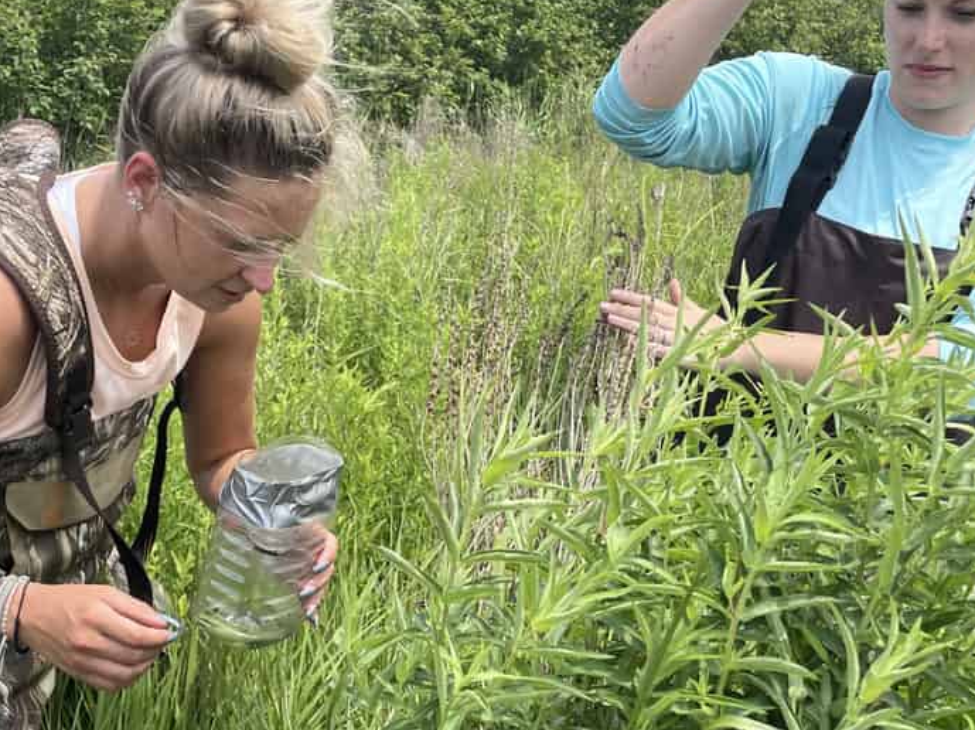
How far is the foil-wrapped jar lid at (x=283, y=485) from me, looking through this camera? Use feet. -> The depth is 4 feet.
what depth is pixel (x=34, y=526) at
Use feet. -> Around 5 feet.
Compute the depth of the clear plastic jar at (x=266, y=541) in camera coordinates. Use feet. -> I'd say 4 feet.
